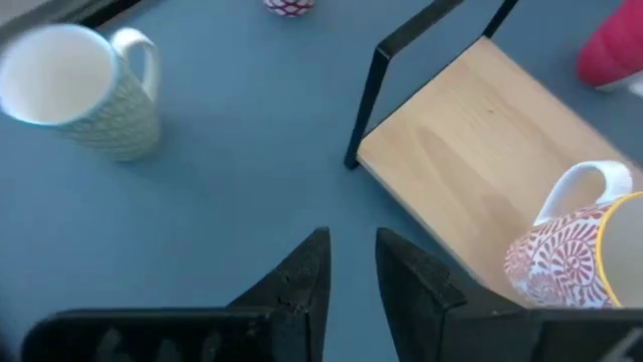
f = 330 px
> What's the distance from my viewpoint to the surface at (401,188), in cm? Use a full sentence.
The surface at (401,188) is at a depth of 29.1 centimetres.
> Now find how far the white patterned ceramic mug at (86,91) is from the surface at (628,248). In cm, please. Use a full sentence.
The estimated distance from the white patterned ceramic mug at (86,91) to the surface at (628,248) is 44.6 centimetres.
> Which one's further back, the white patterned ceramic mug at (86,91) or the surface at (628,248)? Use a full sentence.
Between the surface at (628,248) and the white patterned ceramic mug at (86,91), the one that lies farther from the camera is the white patterned ceramic mug at (86,91).
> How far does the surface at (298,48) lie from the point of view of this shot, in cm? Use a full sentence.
From the viewpoint of this photo, the surface at (298,48) is 37.4 centimetres away.
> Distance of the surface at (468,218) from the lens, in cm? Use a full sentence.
From the viewpoint of this photo, the surface at (468,218) is 28.8 centimetres away.
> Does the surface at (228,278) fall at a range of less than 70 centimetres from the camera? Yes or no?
yes
